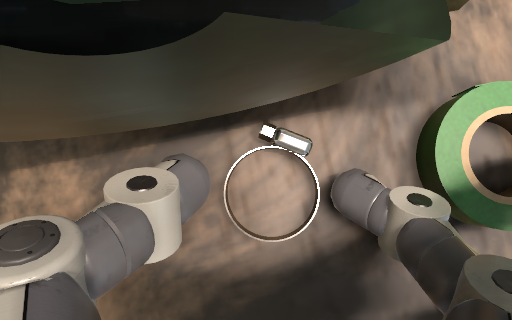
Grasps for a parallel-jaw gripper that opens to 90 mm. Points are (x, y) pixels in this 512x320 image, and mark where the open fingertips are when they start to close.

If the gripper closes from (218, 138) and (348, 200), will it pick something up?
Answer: Yes

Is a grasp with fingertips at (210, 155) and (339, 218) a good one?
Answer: Yes

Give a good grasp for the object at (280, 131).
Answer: [[270, 100], [279, 265]]

